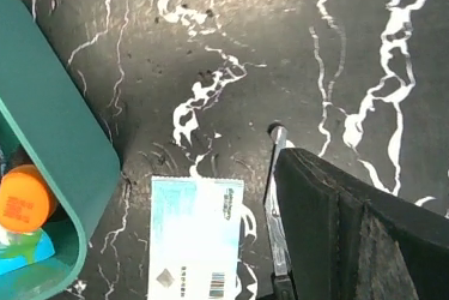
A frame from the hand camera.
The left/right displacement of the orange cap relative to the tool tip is 5.3 centimetres to the left.
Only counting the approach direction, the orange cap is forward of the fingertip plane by 1.8 centimetres.
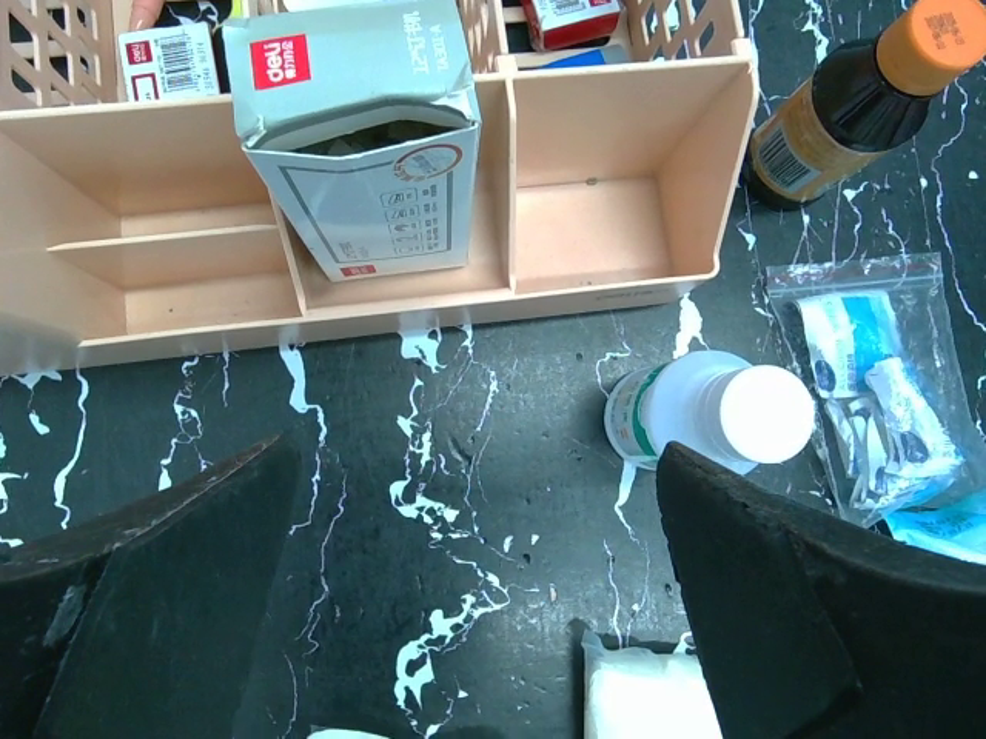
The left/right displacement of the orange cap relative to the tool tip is 14.8 centimetres to the right.
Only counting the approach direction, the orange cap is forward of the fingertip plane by 12.7 centimetres.
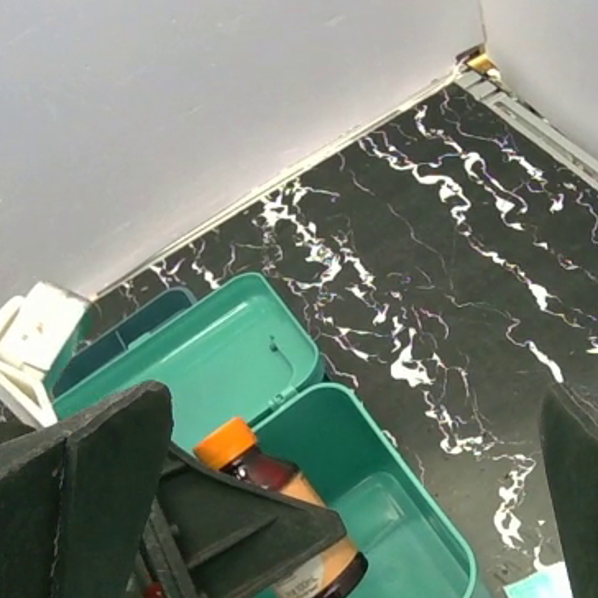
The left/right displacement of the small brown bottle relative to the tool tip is 2.7 centimetres to the left.
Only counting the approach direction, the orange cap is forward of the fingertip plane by 7.1 centimetres.
